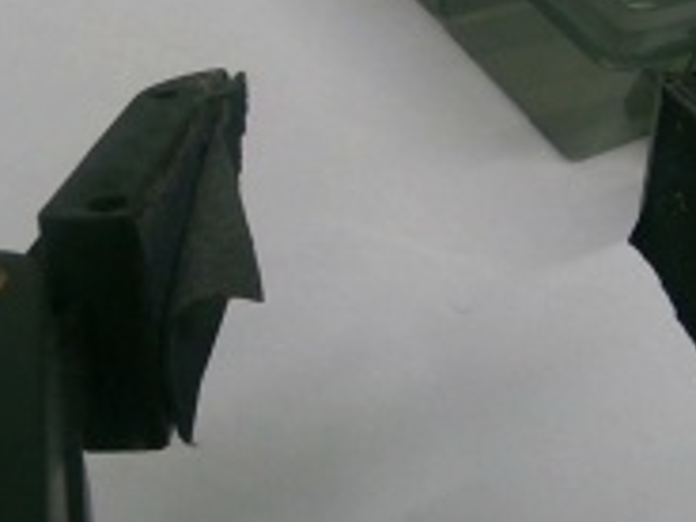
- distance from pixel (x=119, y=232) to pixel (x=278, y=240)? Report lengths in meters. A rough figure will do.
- 0.10 meters
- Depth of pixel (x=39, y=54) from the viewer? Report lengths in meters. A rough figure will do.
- 0.21 meters
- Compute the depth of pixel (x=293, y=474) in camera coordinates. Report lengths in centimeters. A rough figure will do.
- 15 centimeters
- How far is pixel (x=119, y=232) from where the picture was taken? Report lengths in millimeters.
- 77 millimeters
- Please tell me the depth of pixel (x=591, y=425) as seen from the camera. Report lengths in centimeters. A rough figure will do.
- 16 centimeters
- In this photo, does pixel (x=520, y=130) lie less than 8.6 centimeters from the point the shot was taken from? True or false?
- False
